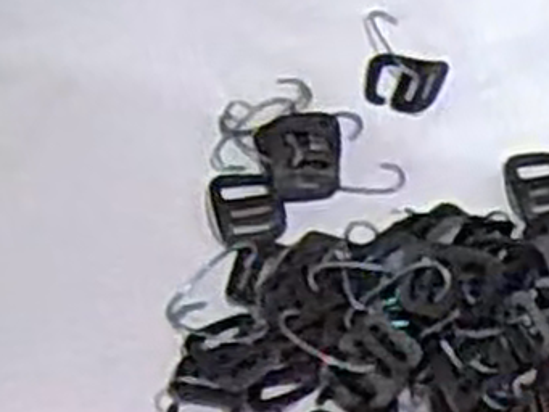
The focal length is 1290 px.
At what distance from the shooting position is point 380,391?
16.91 inches

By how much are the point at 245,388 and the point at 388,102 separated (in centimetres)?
13.7

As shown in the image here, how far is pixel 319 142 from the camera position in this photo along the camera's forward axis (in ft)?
1.62

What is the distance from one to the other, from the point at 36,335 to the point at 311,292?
0.10 meters

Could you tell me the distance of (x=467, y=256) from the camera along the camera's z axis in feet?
1.43

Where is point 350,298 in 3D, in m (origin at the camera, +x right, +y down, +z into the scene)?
(0.026, 0.032, 0.439)

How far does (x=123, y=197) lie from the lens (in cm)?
48.7

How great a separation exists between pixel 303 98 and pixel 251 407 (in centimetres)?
13.4

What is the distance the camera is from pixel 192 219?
1.574ft

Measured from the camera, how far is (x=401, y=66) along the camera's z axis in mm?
517

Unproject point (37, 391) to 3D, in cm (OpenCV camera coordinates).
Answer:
(-8.0, 6.3, 44.7)

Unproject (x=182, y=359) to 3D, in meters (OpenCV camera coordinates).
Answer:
(-0.031, 0.053, 0.445)

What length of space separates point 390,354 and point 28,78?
0.19m

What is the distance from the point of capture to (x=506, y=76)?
51.2 cm

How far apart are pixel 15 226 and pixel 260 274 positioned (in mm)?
92

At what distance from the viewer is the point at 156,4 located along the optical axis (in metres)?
0.54

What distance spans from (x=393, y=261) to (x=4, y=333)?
0.14 m

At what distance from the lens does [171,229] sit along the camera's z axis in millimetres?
478
